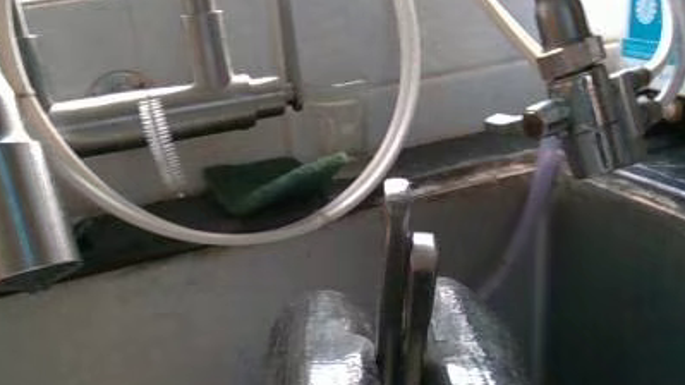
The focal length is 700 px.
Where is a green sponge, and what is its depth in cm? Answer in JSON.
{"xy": [246, 189], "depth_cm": 39.3}
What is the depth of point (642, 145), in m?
0.281
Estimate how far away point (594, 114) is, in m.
0.269
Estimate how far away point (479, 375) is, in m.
0.071
